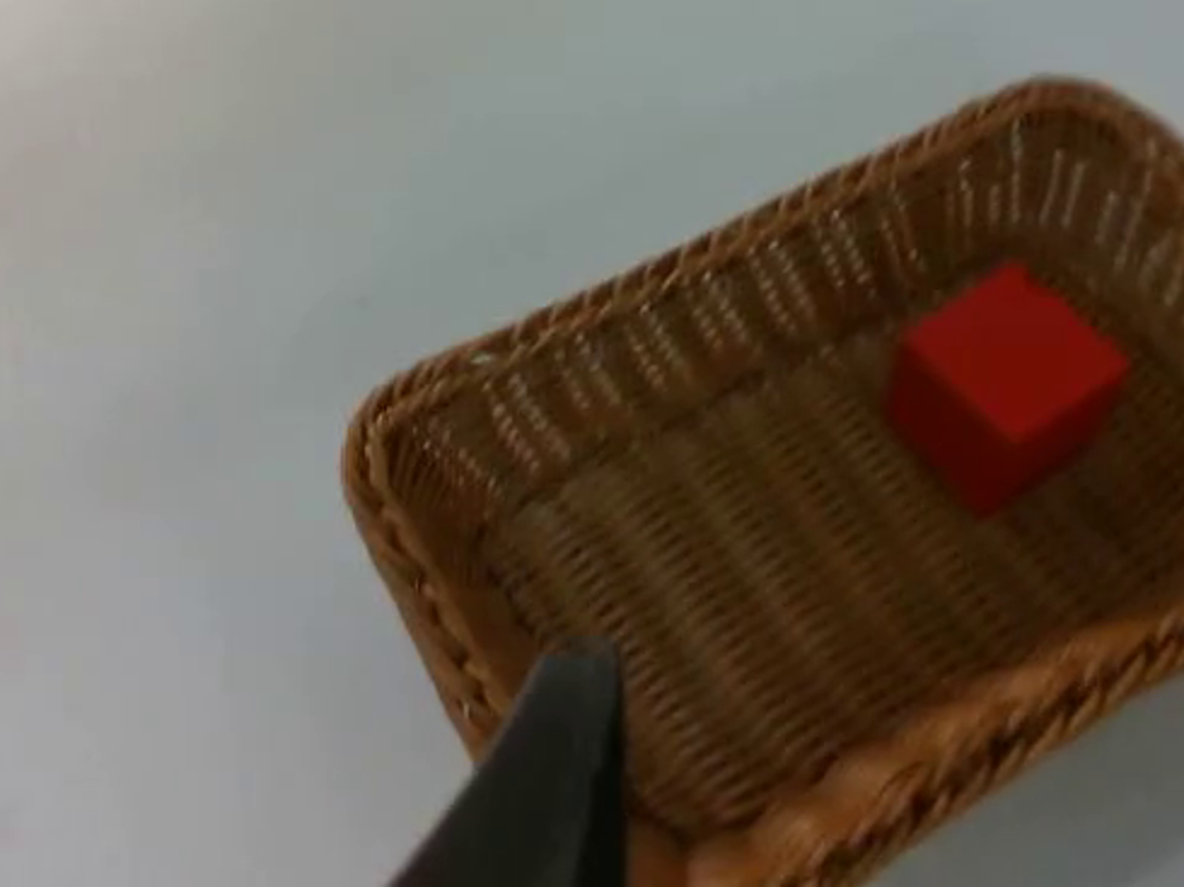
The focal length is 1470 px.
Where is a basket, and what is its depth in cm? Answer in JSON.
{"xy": [885, 501], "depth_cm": 46.6}
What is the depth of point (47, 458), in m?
0.498
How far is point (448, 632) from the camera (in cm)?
39.7
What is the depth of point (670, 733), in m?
0.429
